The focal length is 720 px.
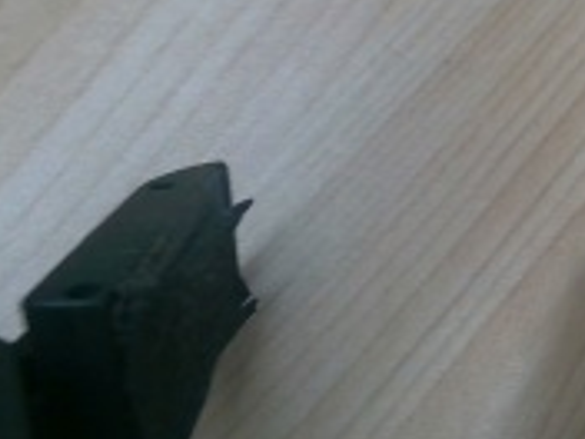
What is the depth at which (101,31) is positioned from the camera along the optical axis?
127mm

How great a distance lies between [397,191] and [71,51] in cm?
5.7

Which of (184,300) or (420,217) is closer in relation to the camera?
(184,300)

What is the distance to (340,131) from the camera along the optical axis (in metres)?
0.118

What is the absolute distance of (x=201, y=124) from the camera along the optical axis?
0.119m

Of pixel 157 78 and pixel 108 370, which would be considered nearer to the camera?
pixel 108 370

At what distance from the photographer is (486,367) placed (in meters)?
0.101

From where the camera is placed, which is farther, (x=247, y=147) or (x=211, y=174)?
(x=247, y=147)

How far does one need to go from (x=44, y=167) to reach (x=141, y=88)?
0.019m

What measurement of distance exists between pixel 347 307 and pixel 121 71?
0.176 ft

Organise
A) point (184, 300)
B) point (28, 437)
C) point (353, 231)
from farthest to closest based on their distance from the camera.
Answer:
point (353, 231), point (184, 300), point (28, 437)

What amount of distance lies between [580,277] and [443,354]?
0.083 feet

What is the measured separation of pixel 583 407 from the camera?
0.098 meters

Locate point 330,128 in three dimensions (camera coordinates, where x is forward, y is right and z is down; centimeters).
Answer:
(11.8, 0.7, -1.5)

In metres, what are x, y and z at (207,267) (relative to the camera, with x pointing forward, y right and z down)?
(0.088, -0.009, 0.006)

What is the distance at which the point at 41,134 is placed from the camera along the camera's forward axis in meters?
0.119

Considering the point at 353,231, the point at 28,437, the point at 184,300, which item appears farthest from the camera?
the point at 353,231

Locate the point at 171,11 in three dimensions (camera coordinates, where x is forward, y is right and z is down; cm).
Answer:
(12.8, -2.0, -3.5)

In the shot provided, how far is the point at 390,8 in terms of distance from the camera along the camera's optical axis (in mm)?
128

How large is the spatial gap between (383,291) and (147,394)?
43 millimetres

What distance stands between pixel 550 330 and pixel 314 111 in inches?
2.02

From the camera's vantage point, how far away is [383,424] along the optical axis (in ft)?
0.324

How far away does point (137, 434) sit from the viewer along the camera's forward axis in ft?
0.239
